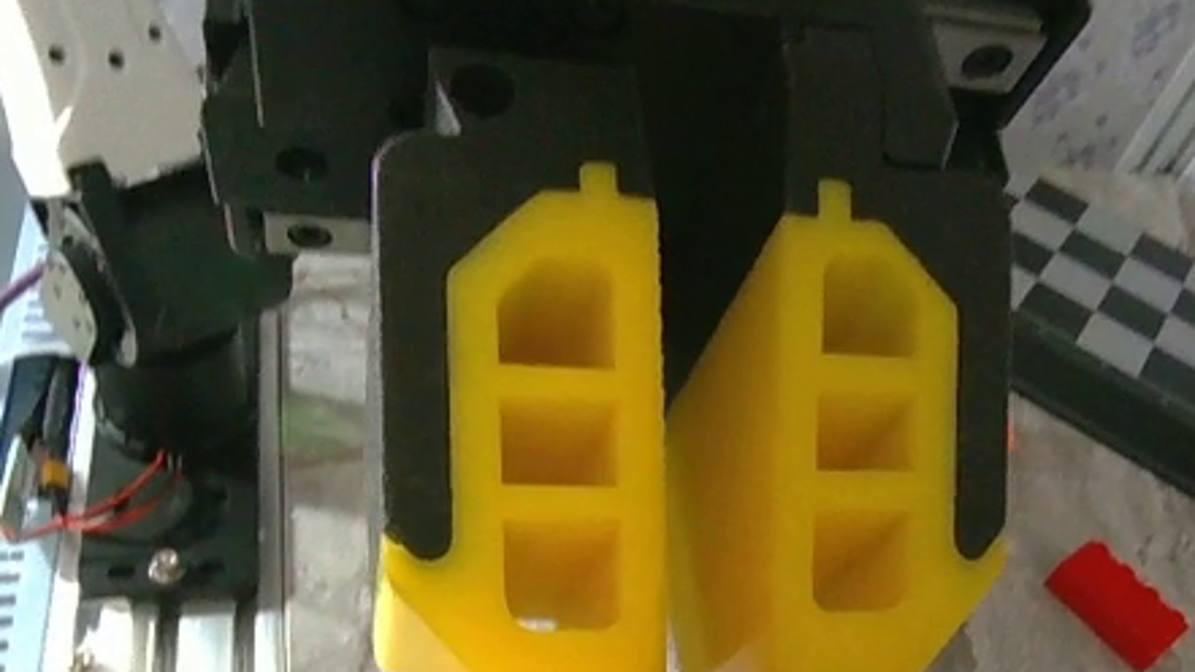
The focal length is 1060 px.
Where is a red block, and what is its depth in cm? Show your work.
Pixel: (1093, 583)
Opposite edges: (1067, 556), (1167, 652)
Size in pixels = √((1167 − 1067)² + (652 − 556)²) = 139 px
Physical size ≈ 6.4 cm
Distance = focal length × physical size ÷ size in pixels = 1060 × 6.4 ÷ 139 = 48.8 cm
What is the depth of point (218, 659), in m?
0.43
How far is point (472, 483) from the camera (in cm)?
9.5
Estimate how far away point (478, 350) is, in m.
0.10
